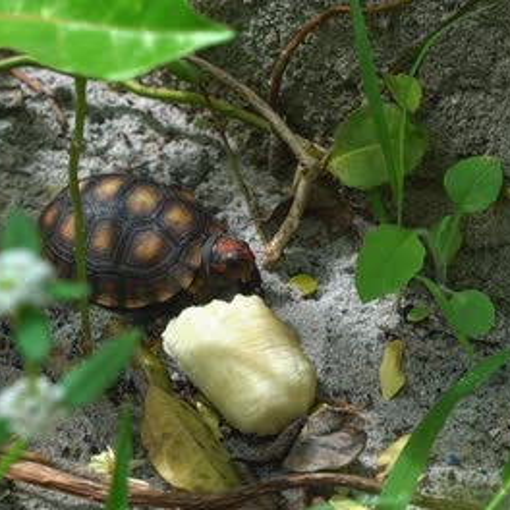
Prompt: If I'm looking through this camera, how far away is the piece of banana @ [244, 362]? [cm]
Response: 72.7 centimetres

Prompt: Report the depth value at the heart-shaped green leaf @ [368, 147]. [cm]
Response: 75.1 centimetres

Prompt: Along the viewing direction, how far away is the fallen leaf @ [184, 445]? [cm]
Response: 71.0 centimetres

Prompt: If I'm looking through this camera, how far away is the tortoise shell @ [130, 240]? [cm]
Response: 80.5 centimetres

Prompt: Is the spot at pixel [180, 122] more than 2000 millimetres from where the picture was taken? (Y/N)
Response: N

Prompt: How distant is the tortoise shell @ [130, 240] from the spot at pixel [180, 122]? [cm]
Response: 7.7 centimetres

